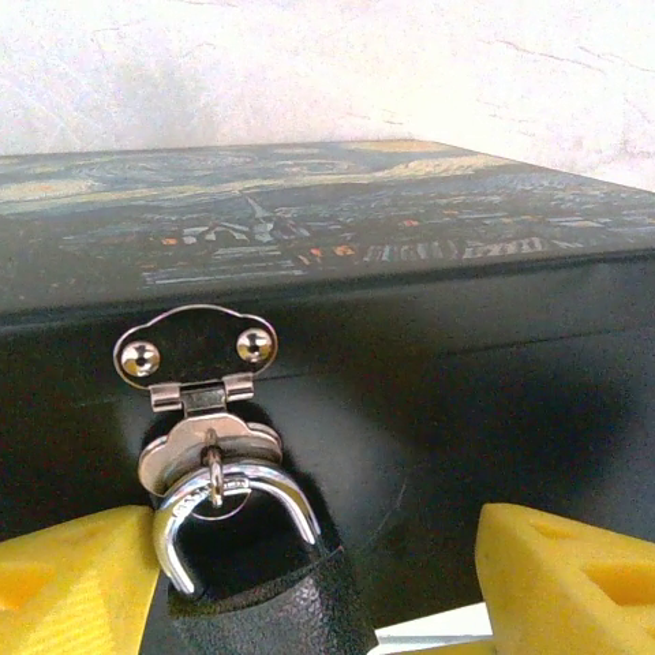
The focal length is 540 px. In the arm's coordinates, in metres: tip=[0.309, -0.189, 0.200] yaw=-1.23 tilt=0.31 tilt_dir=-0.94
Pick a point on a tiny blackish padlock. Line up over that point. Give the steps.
Tiny blackish padlock: at (266, 606)
Where the gripper would land: (316, 532)
Offset right in the image ≈ -0.011 m
Offset up in the image ≈ -0.008 m
Image right, in the arm's axes = (cos(yaw), sin(yaw)) = (cos(-1.23), sin(-1.23)) = (0.334, -0.942)
Image up, in the arm's axes = (-sin(yaw), cos(yaw)) = (0.942, 0.334)
Move = offset right × image right + offset up × image up = -0.011 × (0.334, -0.942) + (-0.008) × (0.942, 0.334) = (-0.011, 0.008) m
Target = tip + move = (0.309, -0.189) + (-0.011, 0.008) = (0.298, -0.181) m
Length of the move = √((-0.011)² + 0.008²) = 0.014 m
Lined up already (within 0.02 m)? 0.014 < 0.02, so yes
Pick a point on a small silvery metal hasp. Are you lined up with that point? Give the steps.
Small silvery metal hasp: at (198, 358)
Where the gripper would land: (316, 532)
Offset right in the image ≈ -0.018 m
Offset up in the image ≈ 0.034 m
Image right, in the arm's axes = (cos(yaw), sin(yaw)) = (cos(-1.23), sin(-1.23)) = (0.334, -0.942)
Image up, in the arm's axes = (-sin(yaw), cos(yaw)) = (0.942, 0.334)
Move = offset right × image right + offset up × image up = -0.018 × (0.334, -0.942) + 0.034 × (0.942, 0.334) = (0.026, 0.028) m
Target = tip + move = (0.309, -0.189) + (0.026, 0.028) = (0.335, -0.161) m
Length of the move = √(0.026² + 0.028²) = 0.038 m
Lined up (within 0.02 m)? 0.038 ≥ 0.02, so no
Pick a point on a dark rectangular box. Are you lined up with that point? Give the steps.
Dark rectangular box: at (538, 370)
Where the gripper would land: (316, 532)
Offset right in the image ≈ 0.043 m
Offset up in the image ≈ 0.023 m
Image right, in the arm's axes = (cos(yaw), sin(yaw)) = (cos(-1.23), sin(-1.23)) = (0.334, -0.942)
Image up, in the arm's axes = (-sin(yaw), cos(yaw)) = (0.942, 0.334)
Move = offset right × image right + offset up × image up = 0.043 × (0.334, -0.942) + 0.023 × (0.942, 0.334) = (0.036, -0.033) m
Target = tip + move = (0.309, -0.189) + (0.036, -0.033) = (0.345, -0.222) m
Length of the move = √(0.036² + (-0.033)²) = 0.049 m
Lined up (within 0.02 m)? 0.049 ≥ 0.02, so no
